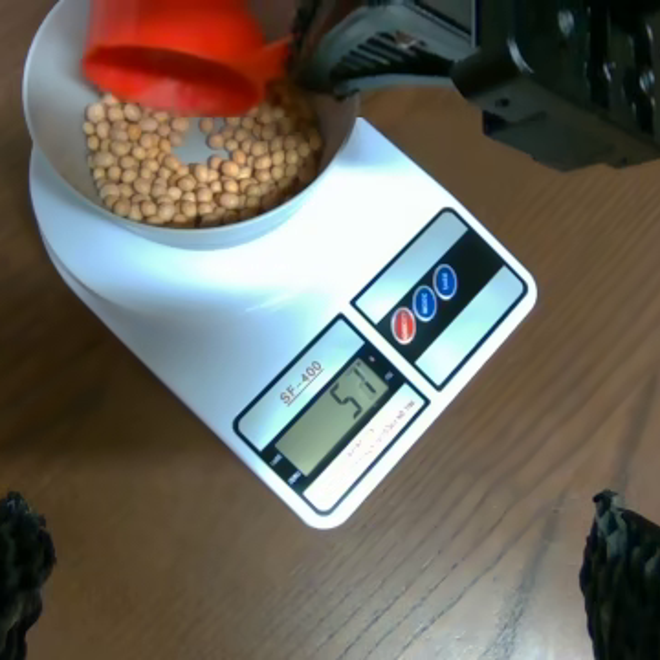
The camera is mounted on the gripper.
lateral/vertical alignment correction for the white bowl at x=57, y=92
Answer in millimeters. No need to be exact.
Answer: left 99 and up 55
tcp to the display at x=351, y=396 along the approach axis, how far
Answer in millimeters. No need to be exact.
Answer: 146
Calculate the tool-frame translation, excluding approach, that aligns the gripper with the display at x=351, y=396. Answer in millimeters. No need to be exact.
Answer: right 12 and down 65
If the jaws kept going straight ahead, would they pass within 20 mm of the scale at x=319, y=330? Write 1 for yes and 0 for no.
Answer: 0
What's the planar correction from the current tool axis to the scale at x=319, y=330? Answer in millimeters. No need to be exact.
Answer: left 1 and down 41
